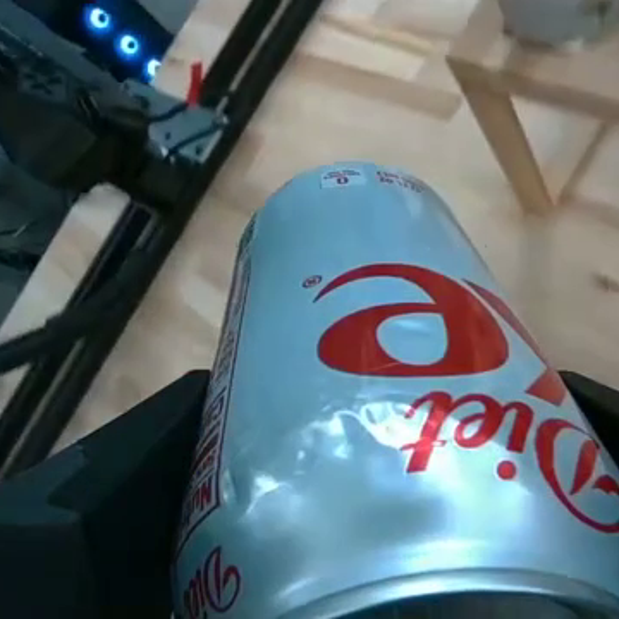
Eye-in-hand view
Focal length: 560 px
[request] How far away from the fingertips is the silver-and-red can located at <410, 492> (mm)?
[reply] 48 mm.
